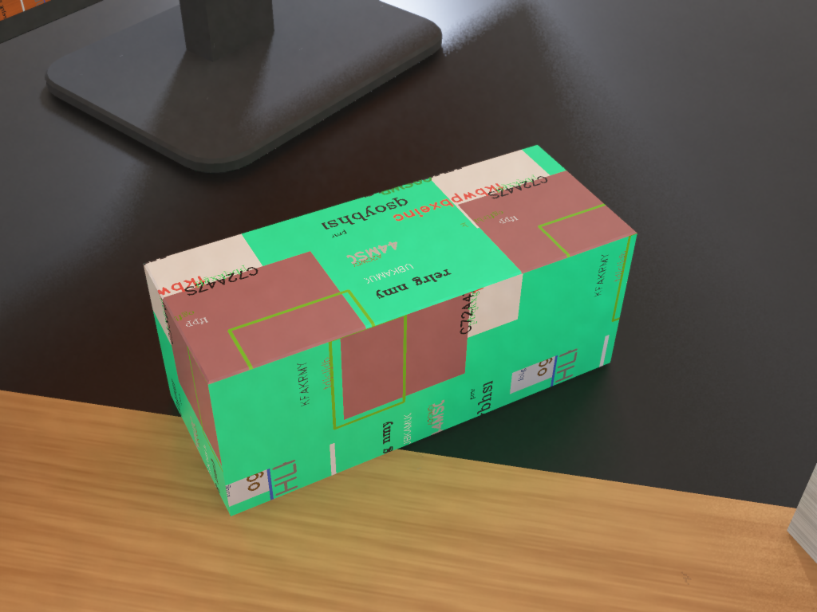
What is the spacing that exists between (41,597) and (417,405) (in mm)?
158

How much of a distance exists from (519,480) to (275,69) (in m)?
0.339

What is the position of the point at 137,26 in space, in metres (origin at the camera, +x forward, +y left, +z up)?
(0.678, 0.181, 0.186)

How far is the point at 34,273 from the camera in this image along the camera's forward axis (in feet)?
1.653

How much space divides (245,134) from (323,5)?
168 mm

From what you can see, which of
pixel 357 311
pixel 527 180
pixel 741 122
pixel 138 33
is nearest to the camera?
pixel 357 311

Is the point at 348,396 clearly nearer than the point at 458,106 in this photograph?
Yes

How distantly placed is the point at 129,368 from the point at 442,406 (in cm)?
14.5

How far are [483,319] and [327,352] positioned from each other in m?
0.068

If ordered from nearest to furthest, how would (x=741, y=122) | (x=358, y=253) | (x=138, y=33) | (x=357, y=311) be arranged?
(x=357, y=311)
(x=358, y=253)
(x=741, y=122)
(x=138, y=33)

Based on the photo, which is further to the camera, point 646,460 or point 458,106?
point 458,106

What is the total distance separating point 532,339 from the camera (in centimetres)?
42.2

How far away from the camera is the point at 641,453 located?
1.389ft

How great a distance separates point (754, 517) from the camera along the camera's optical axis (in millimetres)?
400

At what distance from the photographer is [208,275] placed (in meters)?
0.387

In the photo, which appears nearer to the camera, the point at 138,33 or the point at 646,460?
the point at 646,460

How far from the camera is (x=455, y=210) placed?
0.420 m

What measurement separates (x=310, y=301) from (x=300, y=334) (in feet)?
0.058

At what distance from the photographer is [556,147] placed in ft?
1.949

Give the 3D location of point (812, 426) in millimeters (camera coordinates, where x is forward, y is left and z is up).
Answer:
(436, -173, -52)

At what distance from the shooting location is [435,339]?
39.1 centimetres

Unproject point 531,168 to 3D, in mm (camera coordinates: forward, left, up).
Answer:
(443, -54, 60)

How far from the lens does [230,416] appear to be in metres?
0.361
